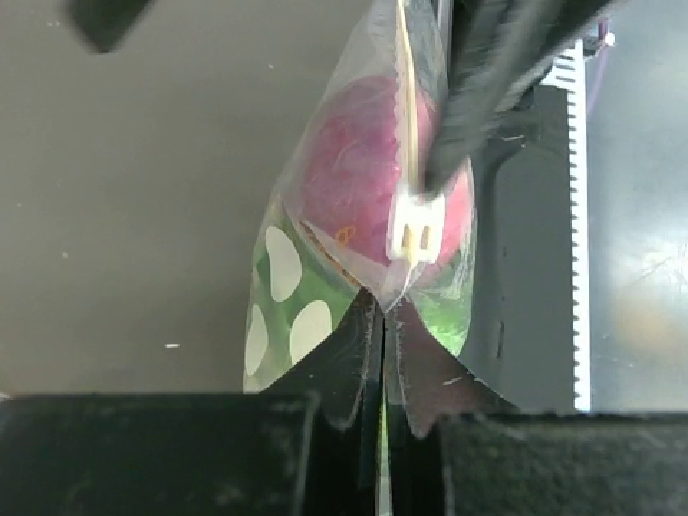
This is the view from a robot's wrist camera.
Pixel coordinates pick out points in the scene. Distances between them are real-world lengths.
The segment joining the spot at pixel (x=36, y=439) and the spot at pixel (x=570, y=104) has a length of 46.8 cm.
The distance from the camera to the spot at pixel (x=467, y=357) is 38.2 cm.
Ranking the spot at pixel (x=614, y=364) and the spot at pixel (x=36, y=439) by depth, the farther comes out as the spot at pixel (x=614, y=364).
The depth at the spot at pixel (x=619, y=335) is 40.1 cm.
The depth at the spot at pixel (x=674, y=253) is 42.1 cm.
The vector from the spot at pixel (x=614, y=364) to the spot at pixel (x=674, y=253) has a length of 10.5 cm.
